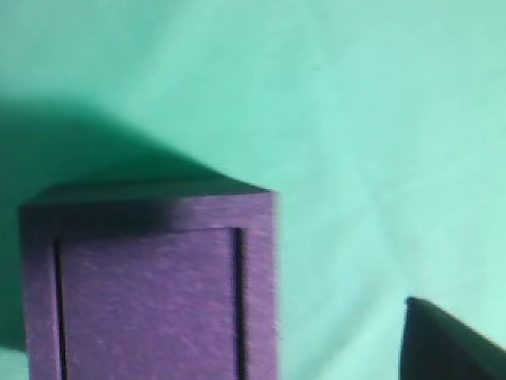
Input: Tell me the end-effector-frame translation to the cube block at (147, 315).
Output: left: 1.2 centimetres, down: 4.4 centimetres, forward: 4.8 centimetres
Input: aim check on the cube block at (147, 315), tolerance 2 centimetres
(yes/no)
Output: no
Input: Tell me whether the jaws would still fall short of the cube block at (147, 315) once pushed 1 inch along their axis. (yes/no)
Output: yes
